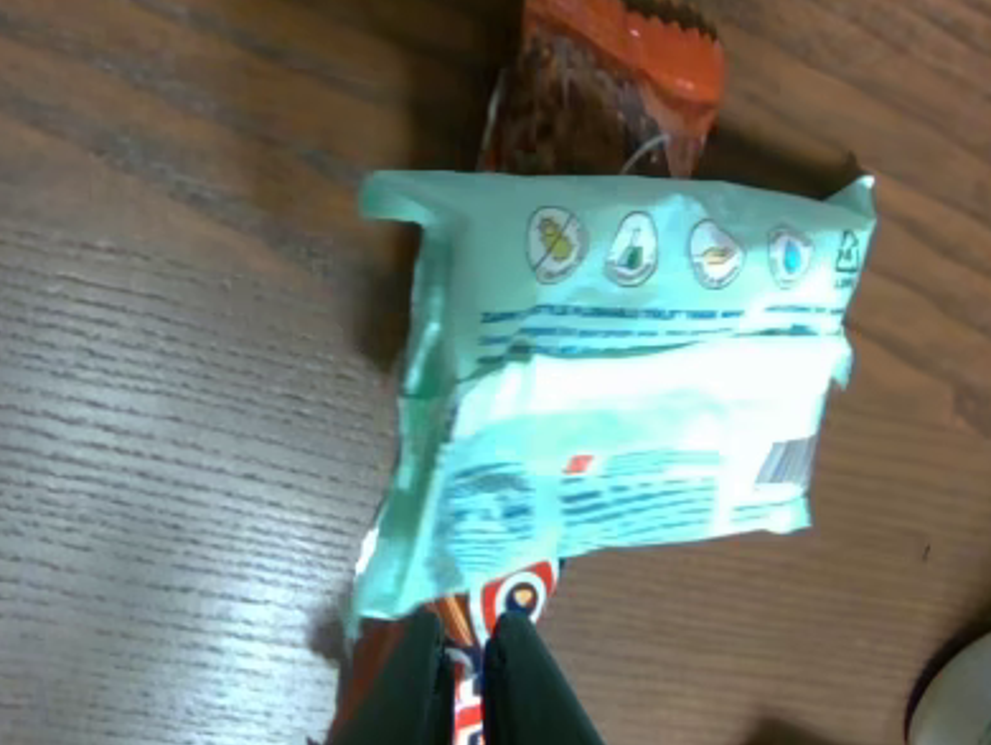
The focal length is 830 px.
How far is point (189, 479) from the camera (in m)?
0.178
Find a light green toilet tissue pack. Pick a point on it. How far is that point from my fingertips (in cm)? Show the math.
Where the fingertips would meet: at (452, 656), depth ≈ 9.5 cm
Light green toilet tissue pack: at (626, 354), depth ≈ 14.1 cm
Ahead = object depth - fingertip depth = 14.1 - 9.5 = 4.6 cm
Right of the fingertips ≈ 2.9 cm
Down from the fingertips ≈ -3.5 cm
Total distance = sqrt(ahead^2 + right^2 + down^2) = sqrt(4.6^2 + 2.9^2 + (-3.5)^2) = 6.5 cm
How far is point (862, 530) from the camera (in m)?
0.221
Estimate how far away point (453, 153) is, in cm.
16.8
